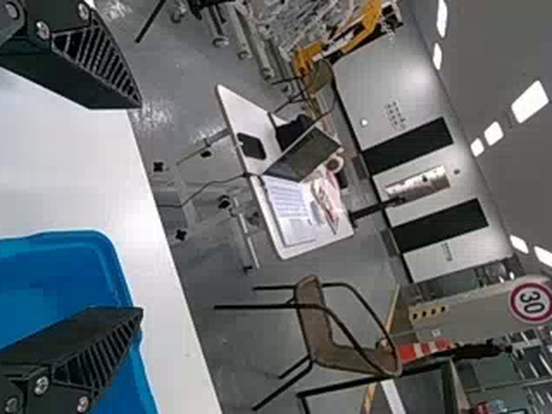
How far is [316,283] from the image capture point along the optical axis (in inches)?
82.13

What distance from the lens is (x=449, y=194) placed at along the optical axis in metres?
8.630

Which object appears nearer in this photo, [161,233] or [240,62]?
[161,233]

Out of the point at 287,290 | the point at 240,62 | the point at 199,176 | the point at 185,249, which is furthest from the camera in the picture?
the point at 240,62

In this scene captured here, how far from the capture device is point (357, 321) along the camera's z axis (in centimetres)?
456.7

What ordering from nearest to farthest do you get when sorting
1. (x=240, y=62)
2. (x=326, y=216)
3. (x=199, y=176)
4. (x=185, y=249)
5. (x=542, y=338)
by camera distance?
1. (x=326, y=216)
2. (x=185, y=249)
3. (x=199, y=176)
4. (x=240, y=62)
5. (x=542, y=338)

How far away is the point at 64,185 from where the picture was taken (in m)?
0.447

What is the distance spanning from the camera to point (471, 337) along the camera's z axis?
23.401ft

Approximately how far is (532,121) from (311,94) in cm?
283.6

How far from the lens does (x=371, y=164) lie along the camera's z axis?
896.2 cm

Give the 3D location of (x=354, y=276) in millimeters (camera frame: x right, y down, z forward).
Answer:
(1053, 939, 5038)

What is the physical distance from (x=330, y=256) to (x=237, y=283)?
2292 mm

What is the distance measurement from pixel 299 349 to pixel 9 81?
251.8 cm

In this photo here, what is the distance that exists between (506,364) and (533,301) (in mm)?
4912

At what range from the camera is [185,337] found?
0.539 m

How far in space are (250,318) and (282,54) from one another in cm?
440.4

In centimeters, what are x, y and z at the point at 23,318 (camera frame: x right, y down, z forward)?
(-24.6, 10.8, 36.2)

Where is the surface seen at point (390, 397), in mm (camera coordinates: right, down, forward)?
(1316, 2191, 4282)

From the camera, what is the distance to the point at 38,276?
0.363 metres

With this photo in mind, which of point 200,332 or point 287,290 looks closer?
point 200,332

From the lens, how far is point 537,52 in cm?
388.5

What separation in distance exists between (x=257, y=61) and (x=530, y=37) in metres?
2.934

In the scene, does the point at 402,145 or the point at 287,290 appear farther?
the point at 402,145
